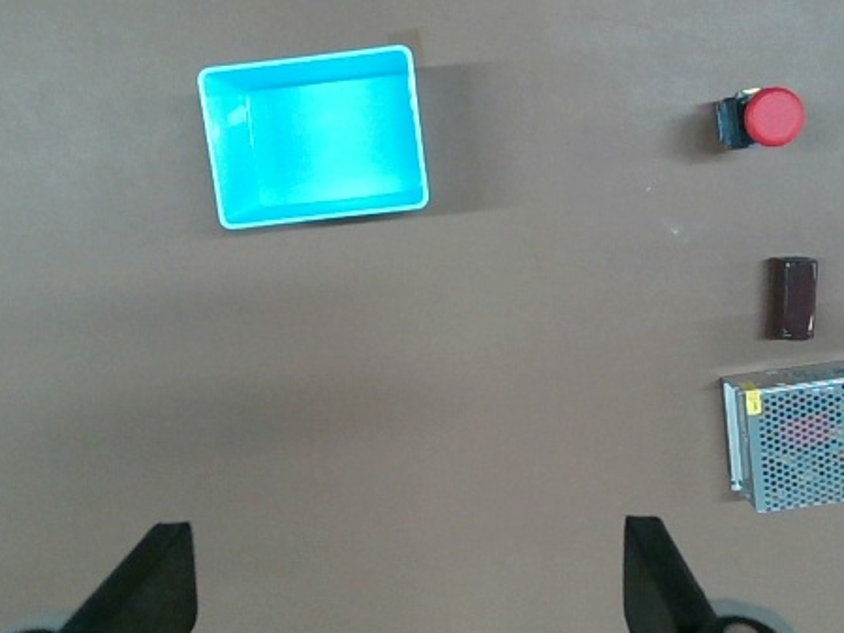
Q: Determine the physical width of the red button. No need to be exact.
A: Approximately 40 mm.
Q: Let me know the depth of the red button. No need to be exact.
A: Approximately 475 mm.
